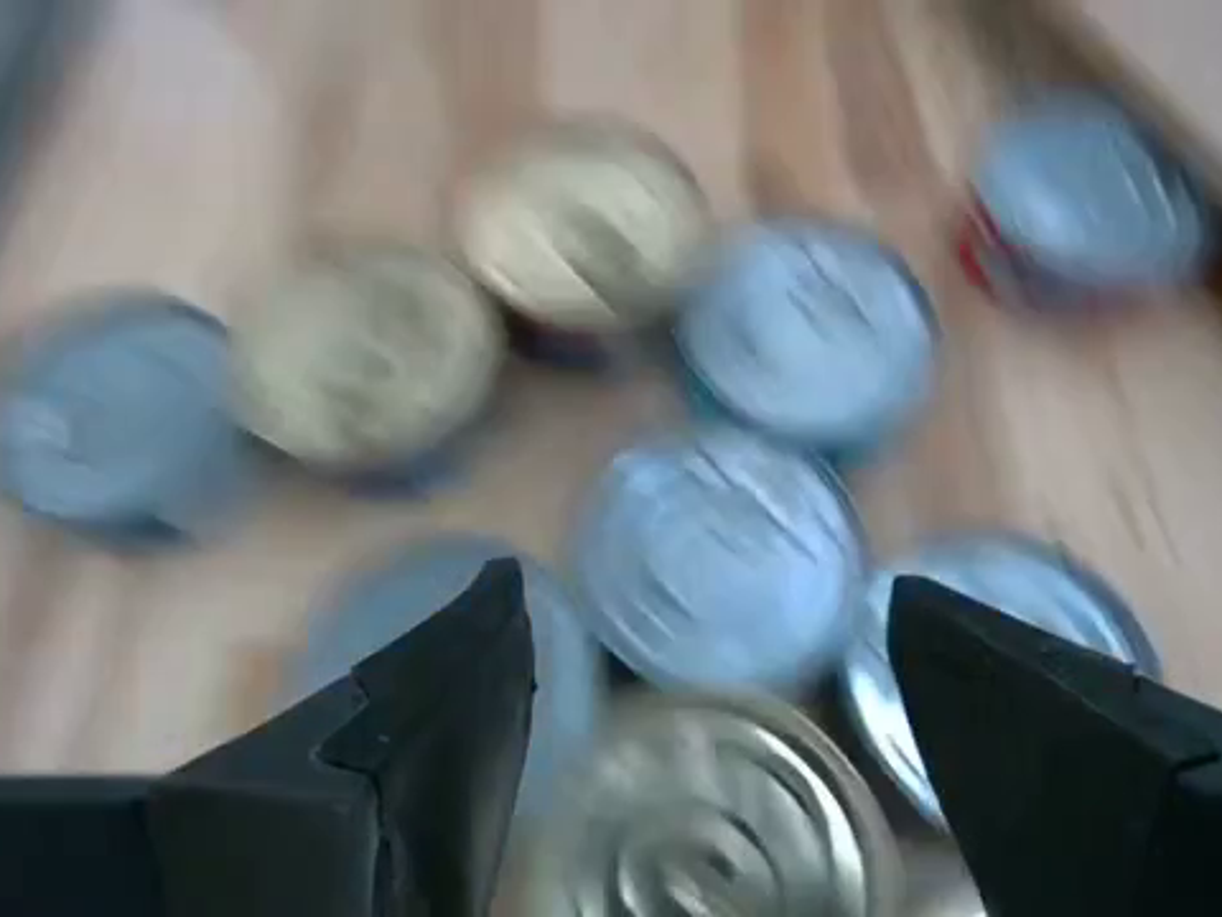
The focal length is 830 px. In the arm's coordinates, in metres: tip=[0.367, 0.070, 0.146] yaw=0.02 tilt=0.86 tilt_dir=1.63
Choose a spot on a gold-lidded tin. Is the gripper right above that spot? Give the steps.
Gold-lidded tin: at (716, 813)
Where the gripper would land: (702, 754)
Gap right in the picture: about 0.003 m
Gap up in the picture: about -0.013 m
Picture right, in the arm's axes = (cos(yaw), sin(yaw)) = (cos(0.02), sin(0.02)) = (1.000, 0.020)
Picture up, in the arm's axes = (-sin(yaw), cos(yaw)) = (-0.020, 1.000)
Move = gap right * picture right + gap up * picture up = 0.003 * (1.000, 0.020) + (-0.013) * (-0.020, 1.000) = (0.003, -0.013) m
Target = tip + move = (0.367, 0.070) + (0.003, -0.013) = (0.370, 0.057) m
Length of the move = sqrt(0.003^2 + (-0.013)^2) = 0.013 m
Lined up (within 0.02 m)? 0.013 < 0.02, so yes
